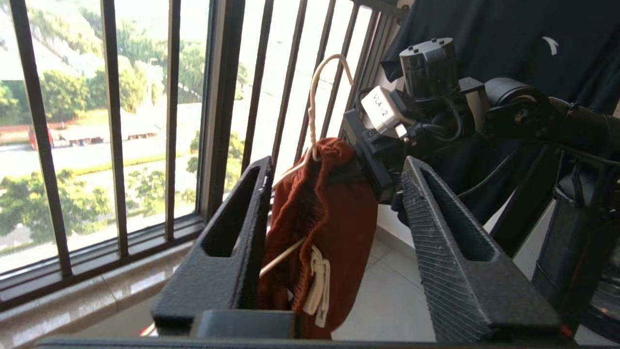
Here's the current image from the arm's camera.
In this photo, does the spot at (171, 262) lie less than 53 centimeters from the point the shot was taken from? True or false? False.
